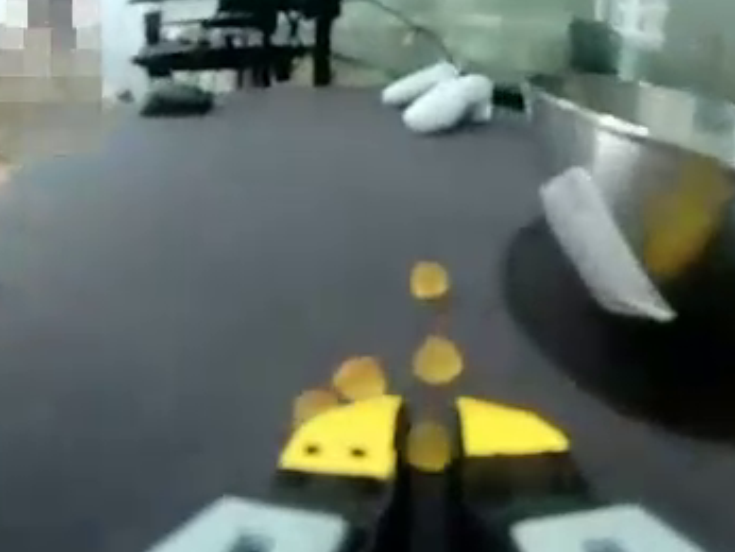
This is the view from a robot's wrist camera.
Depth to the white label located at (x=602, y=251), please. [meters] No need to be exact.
Roughly 0.11 m

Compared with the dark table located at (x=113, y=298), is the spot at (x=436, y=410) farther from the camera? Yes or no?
No

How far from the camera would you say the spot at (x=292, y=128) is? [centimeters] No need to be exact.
Roughly 41 cm

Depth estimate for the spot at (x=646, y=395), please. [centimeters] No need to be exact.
Roughly 13 cm

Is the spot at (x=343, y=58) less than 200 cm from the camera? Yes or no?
Yes

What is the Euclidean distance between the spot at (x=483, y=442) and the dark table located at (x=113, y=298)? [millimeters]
Roughly 160 mm

